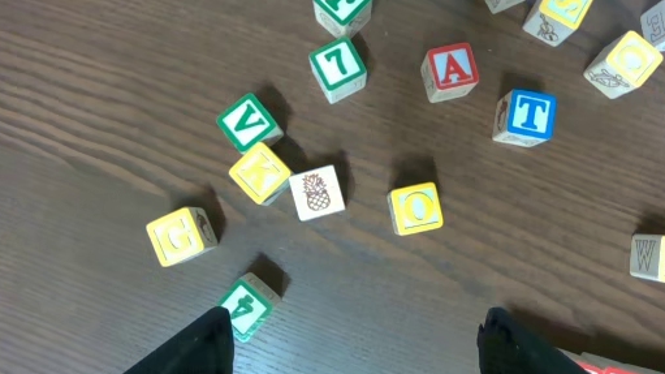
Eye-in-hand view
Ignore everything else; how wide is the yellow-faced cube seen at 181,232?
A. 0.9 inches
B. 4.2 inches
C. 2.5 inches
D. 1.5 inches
D
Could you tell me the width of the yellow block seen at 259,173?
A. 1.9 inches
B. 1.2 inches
B
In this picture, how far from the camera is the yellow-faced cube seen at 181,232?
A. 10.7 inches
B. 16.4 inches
A
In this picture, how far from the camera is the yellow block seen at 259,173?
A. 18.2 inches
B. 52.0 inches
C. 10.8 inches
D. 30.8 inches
C
